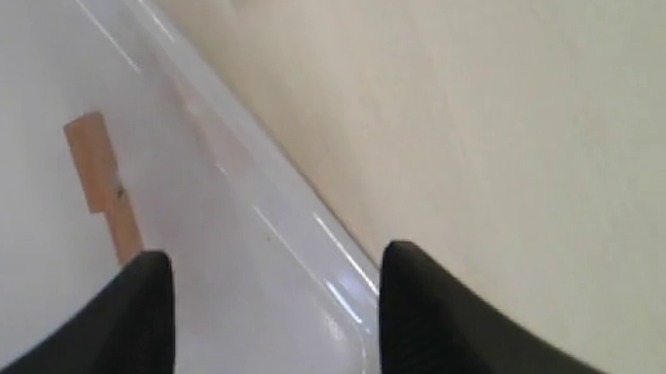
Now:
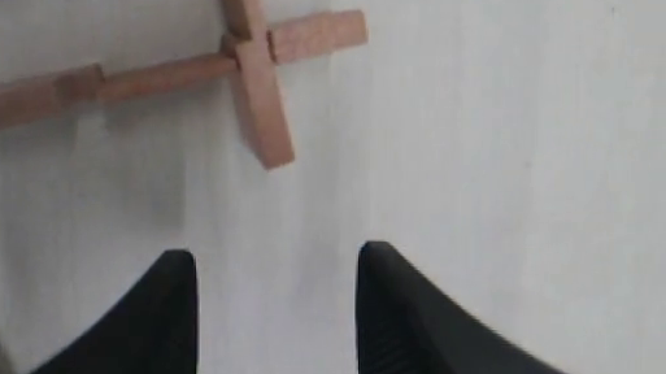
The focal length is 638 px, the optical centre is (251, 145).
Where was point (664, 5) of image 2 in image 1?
out of view
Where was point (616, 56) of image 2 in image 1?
out of view
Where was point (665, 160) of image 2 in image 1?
out of view
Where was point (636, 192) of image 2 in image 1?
out of view
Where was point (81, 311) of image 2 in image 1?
[332, 110]
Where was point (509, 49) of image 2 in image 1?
out of view
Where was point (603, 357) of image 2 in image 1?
out of view
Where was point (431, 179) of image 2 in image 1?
out of view
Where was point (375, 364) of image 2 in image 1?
on the gripper
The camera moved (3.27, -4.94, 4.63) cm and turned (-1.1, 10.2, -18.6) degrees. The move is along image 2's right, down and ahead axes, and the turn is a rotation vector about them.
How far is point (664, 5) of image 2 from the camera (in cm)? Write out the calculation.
In image 1: out of view, so can't triangulate
Estimated depth ≈ 15.8 cm
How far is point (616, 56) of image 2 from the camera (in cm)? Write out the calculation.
In image 1: out of view, so can't triangulate
Estimated depth ≈ 15.9 cm
